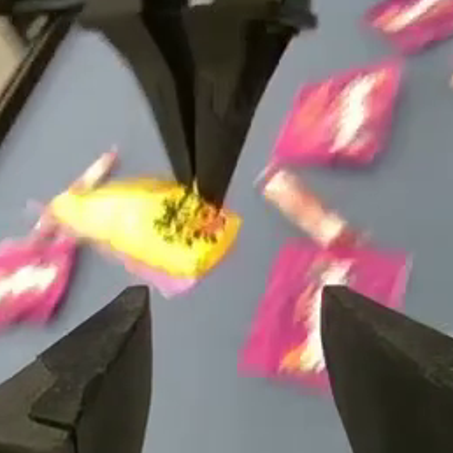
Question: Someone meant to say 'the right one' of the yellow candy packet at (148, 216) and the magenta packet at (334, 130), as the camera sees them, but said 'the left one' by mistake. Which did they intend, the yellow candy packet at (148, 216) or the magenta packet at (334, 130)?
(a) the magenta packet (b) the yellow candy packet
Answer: (a)

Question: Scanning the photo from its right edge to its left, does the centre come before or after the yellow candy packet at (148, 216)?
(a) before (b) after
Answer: (a)

